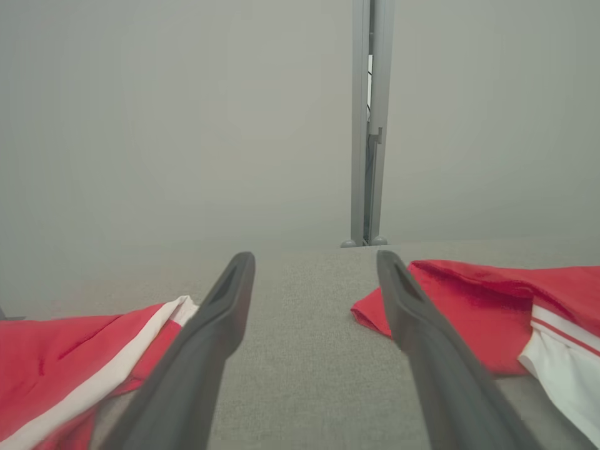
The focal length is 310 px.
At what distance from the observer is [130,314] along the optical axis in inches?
11.97

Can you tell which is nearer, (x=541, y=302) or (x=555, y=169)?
(x=541, y=302)

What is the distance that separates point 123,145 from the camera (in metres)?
0.669

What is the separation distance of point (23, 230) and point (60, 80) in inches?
15.08

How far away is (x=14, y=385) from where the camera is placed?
0.219m

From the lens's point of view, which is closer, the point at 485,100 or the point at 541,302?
the point at 541,302

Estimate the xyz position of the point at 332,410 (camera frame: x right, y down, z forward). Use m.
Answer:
(0.023, 0.131, 0.209)

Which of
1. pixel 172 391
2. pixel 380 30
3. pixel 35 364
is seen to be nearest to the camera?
pixel 172 391

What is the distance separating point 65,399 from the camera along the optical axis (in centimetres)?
21.4

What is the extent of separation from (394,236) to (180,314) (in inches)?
22.75

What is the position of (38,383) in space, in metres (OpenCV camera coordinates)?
(-0.191, 0.116, 0.222)

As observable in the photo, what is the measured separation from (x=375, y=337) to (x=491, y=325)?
0.102 m

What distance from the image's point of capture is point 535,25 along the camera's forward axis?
0.561 metres

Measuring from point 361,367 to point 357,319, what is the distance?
0.185 ft

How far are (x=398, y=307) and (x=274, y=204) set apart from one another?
0.648 meters

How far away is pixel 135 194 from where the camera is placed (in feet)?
2.343

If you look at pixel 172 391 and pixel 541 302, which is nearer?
pixel 172 391

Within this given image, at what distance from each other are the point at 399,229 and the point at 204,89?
53.3 cm

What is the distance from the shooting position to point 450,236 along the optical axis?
757mm

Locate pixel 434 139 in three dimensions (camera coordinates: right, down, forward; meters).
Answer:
(0.293, -0.189, 0.661)

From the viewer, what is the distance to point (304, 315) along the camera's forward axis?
1.007 ft

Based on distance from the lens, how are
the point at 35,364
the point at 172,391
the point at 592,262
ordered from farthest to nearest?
the point at 592,262 > the point at 35,364 > the point at 172,391

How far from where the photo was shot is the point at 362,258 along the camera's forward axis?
416 mm
